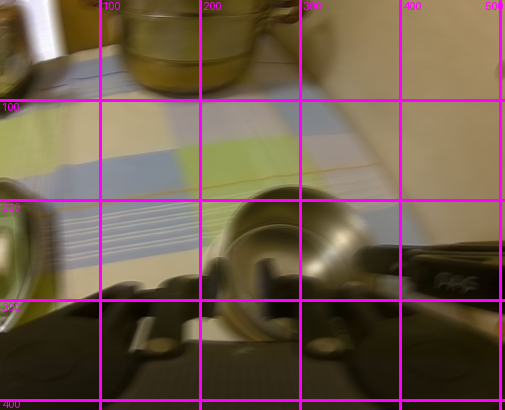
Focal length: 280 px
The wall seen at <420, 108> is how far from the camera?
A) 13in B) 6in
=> A)
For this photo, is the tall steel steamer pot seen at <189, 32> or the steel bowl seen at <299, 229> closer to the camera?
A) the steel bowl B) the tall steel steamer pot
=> A)
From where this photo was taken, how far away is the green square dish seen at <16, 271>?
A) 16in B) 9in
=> B)
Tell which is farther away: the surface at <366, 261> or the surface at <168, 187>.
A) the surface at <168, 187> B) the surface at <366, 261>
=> A)
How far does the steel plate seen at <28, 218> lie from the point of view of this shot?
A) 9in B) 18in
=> A)
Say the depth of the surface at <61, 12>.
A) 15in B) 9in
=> A)
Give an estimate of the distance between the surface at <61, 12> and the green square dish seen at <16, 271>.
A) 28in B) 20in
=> B)
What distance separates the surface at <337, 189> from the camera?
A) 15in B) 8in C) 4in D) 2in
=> A)
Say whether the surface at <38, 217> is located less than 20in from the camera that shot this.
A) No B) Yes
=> B)
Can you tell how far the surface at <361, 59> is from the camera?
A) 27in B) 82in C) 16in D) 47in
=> C)
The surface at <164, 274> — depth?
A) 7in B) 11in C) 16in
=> B)
